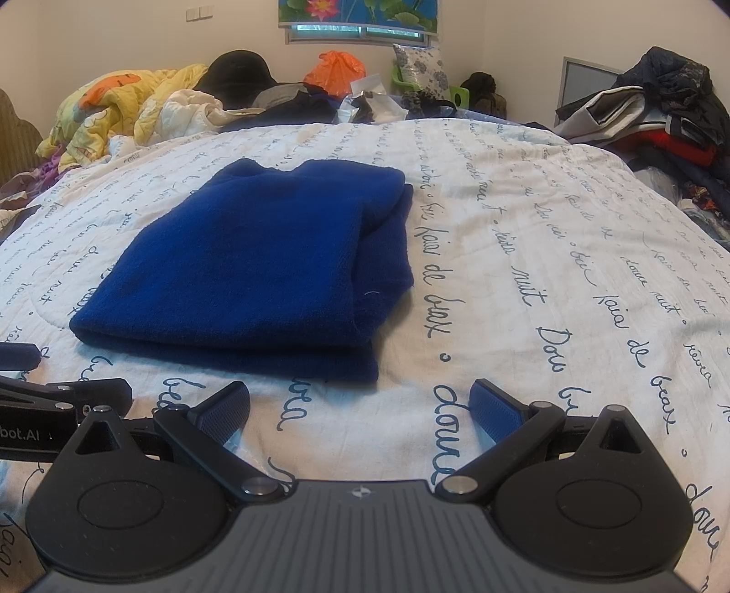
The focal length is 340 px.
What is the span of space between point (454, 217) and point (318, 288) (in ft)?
0.614

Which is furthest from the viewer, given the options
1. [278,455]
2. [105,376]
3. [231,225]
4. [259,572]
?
[231,225]

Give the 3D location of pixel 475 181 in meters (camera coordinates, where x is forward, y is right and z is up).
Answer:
(0.382, 0.138, 0.151)

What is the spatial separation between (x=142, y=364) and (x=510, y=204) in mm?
358

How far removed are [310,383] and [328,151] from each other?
43.6cm

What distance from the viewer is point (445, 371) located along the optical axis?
16.0cm

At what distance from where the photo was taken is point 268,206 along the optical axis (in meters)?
0.225

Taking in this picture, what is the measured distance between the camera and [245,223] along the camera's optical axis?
20.4 cm

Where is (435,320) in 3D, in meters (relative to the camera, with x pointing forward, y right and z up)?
(0.188, 0.041, -0.008)

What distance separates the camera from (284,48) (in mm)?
1771

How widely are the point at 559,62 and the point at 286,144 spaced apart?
95.71 inches

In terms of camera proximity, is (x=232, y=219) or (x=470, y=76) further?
(x=470, y=76)

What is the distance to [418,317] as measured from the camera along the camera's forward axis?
0.190 metres

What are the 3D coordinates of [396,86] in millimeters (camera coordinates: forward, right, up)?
(2172, 258, 1645)

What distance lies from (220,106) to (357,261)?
38.20 inches

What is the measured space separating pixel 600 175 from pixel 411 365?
0.619 m

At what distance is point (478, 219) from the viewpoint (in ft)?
0.970

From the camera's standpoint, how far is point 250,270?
178 millimetres

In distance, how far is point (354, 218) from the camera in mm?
204

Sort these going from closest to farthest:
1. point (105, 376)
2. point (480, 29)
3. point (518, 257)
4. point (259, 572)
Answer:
point (259, 572) → point (105, 376) → point (518, 257) → point (480, 29)

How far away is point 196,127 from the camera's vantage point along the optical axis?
726 mm

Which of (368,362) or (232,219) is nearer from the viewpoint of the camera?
(368,362)
